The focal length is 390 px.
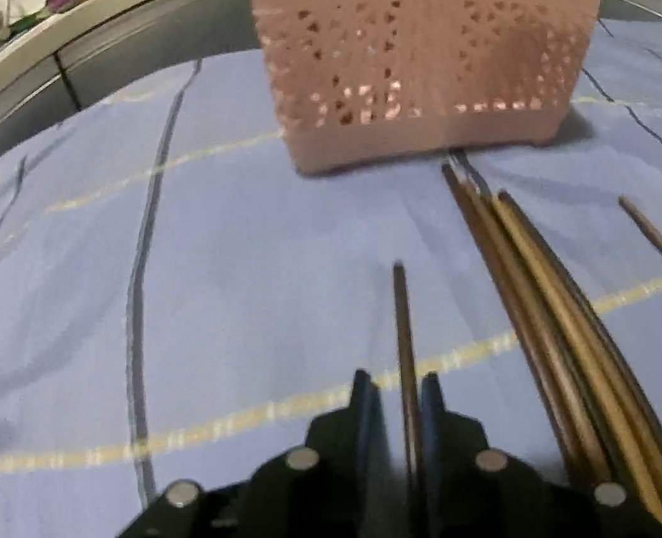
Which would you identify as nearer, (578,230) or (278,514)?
(278,514)

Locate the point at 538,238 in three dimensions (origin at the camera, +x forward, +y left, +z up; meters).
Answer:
(0.151, -0.088, 0.014)

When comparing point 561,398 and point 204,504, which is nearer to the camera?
point 204,504

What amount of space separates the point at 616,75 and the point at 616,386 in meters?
0.305

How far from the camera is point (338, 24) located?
0.426ft

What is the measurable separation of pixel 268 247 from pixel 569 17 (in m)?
0.175

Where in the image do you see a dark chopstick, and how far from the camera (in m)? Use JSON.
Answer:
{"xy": [402, 326], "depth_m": 0.138}

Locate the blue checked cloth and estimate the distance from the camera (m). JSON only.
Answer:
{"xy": [261, 276], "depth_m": 0.158}

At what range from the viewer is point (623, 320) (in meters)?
0.126

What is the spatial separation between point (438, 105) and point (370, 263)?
3.26 inches

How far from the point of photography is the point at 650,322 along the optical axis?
123mm

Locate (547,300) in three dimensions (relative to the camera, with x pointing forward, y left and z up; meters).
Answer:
(0.133, -0.083, -0.011)

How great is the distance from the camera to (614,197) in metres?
0.163

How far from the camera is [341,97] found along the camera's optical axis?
0.517ft

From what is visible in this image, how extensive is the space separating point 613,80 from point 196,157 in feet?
1.101

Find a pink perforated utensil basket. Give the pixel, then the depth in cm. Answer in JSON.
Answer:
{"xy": [419, 61], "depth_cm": 14.7}

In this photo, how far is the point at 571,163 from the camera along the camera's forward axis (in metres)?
0.179

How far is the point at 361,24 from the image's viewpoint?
13.1 centimetres

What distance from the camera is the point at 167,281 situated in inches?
6.35
